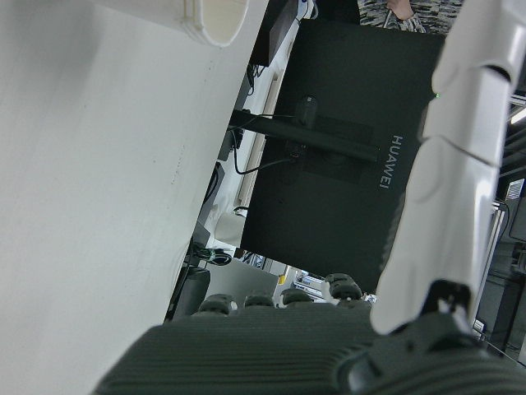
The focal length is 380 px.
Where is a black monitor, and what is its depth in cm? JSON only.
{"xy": [322, 210], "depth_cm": 80.3}
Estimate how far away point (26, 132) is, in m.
0.268
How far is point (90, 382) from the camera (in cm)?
45.9
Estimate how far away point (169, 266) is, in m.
0.587
